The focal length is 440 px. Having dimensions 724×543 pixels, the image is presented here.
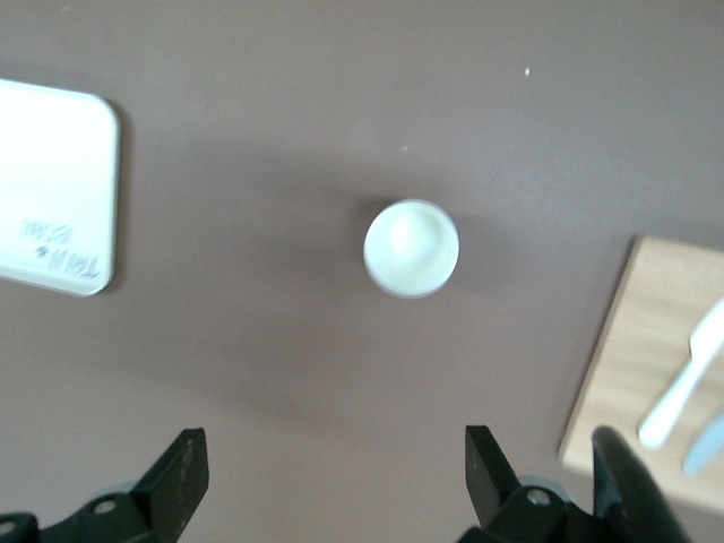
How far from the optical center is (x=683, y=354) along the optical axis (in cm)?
40.4

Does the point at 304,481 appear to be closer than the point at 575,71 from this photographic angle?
No

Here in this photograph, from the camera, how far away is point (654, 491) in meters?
0.092

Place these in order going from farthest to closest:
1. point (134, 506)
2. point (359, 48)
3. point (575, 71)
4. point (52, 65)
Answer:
point (52, 65) → point (359, 48) → point (575, 71) → point (134, 506)

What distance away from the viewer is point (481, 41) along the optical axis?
39.1cm

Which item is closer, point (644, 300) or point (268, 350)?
point (644, 300)

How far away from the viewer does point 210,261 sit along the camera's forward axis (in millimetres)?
478

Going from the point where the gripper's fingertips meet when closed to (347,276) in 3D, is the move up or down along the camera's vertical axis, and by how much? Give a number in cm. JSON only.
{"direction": "up", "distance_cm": 5.6}

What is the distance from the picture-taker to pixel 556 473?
456 mm

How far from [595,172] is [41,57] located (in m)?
0.579

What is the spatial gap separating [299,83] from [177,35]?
0.447 ft

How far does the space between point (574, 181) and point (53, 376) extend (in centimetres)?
63.7

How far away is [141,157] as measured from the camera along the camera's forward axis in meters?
0.469

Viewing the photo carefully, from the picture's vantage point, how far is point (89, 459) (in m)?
0.558

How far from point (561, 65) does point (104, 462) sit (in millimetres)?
684

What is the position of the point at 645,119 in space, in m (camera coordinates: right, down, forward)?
(0.246, -0.135, 0.381)

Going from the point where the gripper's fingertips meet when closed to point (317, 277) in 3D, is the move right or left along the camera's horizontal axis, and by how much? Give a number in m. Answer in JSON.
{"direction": "left", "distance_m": 0.039}

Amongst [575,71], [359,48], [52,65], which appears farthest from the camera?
[52,65]

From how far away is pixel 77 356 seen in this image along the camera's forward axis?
53.2 cm

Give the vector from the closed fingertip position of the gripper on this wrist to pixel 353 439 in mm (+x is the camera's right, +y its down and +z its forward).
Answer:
(-2, 126, 325)

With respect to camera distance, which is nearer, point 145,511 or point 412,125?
point 145,511

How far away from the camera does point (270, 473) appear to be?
1.691ft

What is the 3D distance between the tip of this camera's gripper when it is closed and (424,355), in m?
0.303

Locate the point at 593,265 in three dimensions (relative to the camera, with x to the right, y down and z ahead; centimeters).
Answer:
(21.6, -0.8, 41.1)

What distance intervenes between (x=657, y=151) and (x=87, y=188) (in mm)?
578

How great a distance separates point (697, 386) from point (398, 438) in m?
0.295

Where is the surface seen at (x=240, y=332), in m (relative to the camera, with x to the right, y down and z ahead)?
(-0.139, 0.065, 0.487)
